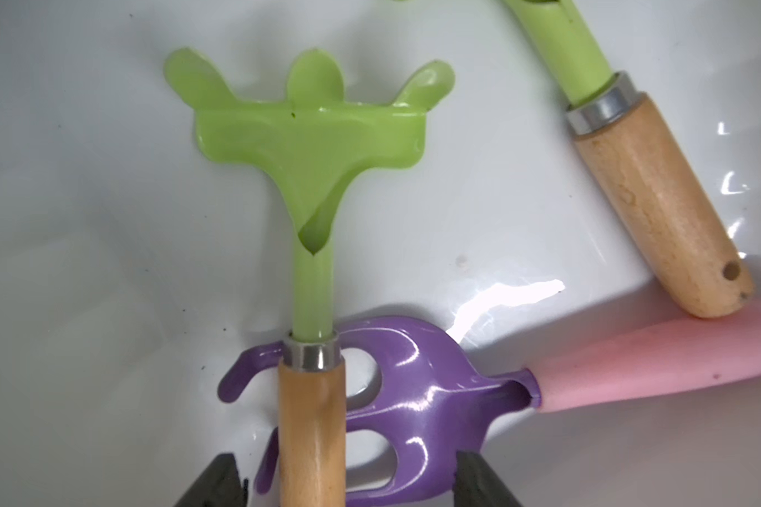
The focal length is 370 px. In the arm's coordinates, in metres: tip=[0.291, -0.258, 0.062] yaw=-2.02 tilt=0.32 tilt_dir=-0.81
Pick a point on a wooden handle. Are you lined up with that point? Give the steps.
Wooden handle: pixel (313, 448)
Going straight down, the gripper lands at: (339, 418)
Gap right in the picture ≈ -0.009 m
Gap up in the picture ≈ -0.007 m
Picture right, in the arm's axes = (cos(yaw), sin(yaw)) = (cos(-2.02), sin(-2.02)) = (-0.434, -0.901)
Picture up, in the arm's axes = (-sin(yaw), cos(yaw)) = (0.901, -0.434)
Move = gap right × picture right + gap up × picture up = -0.009 × (-0.434, -0.901) + (-0.007) × (0.901, -0.434) = (-0.002, 0.011) m
Target = tip + move = (0.291, -0.258) + (-0.002, 0.011) = (0.289, -0.247) m
Distance to move = √((-0.002)² + 0.011²) = 0.011 m
Lined up (within 0.02 m)? 0.011 < 0.02, so yes
